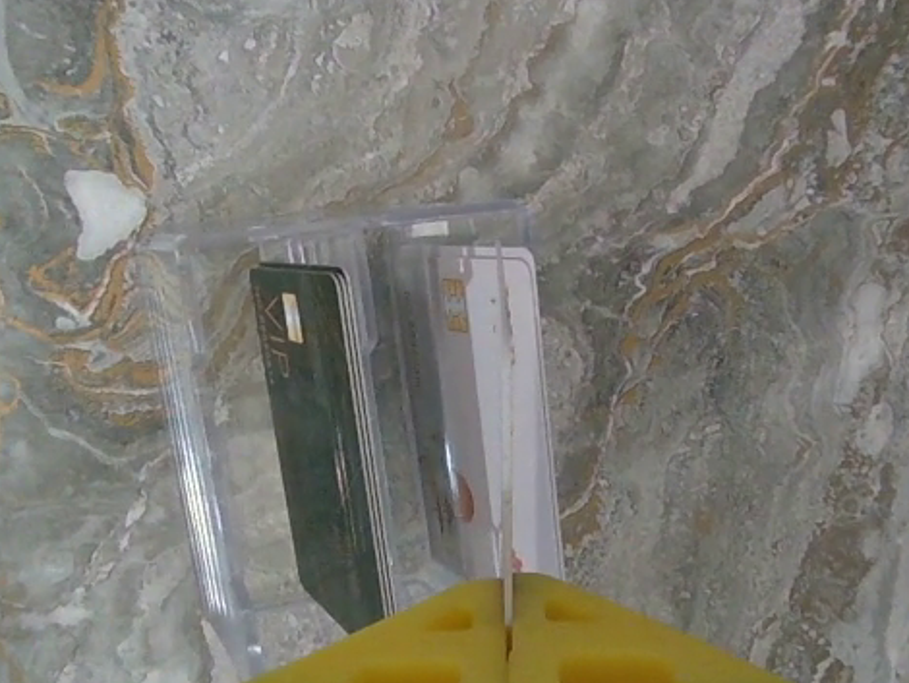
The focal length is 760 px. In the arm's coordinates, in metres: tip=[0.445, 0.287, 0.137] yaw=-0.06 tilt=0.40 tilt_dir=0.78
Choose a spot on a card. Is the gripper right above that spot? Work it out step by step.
Card: at (316, 384)
Going straight down, the gripper lands at: (383, 398)
Error right in the picture: about -0.018 m
Error up in the picture: about 0.011 m
Picture right, in the arm's axes = (cos(yaw), sin(yaw)) = (cos(-0.06), sin(-0.06)) = (0.998, -0.060)
Picture up, in the arm's axes = (-sin(yaw), cos(yaw)) = (0.060, 0.998)
Move = error right * picture right + error up * picture up = -0.018 * (0.998, -0.060) + 0.011 * (0.060, 0.998) = (-0.017, 0.012) m
New position = tip + move = (0.445, 0.287) + (-0.017, 0.012) = (0.428, 0.299) m
Length of the move = sqrt((-0.017)^2 + 0.012^2) = 0.021 m
Lined up (within 0.02 m)? 0.021 >= 0.02, so no
